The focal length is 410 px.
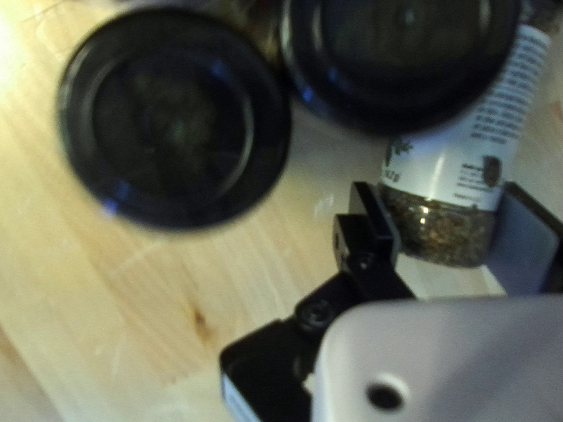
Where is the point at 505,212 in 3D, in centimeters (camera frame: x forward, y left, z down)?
(14.5, -7.8, 0.1)

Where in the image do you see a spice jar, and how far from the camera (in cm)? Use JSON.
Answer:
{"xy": [450, 171], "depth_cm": 13.3}

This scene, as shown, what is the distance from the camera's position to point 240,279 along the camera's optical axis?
0.202 meters

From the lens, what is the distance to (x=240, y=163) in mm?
78

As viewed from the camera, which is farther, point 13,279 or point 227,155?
point 13,279

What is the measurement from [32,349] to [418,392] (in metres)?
0.204

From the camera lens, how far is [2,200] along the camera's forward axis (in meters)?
0.186

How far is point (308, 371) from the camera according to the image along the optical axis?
0.099 meters

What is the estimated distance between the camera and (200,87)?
75mm

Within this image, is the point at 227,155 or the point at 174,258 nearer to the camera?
the point at 227,155

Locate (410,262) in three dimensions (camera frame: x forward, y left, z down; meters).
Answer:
(0.205, -0.064, 0.025)

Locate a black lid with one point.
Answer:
(400, 54)

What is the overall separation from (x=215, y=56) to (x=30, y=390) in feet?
0.715

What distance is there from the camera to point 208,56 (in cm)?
7.4

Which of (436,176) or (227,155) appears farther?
(436,176)

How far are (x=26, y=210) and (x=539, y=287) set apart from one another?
0.683 feet

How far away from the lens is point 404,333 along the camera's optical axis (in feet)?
0.281

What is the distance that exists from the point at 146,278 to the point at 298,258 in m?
0.075

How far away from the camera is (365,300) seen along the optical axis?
111 mm
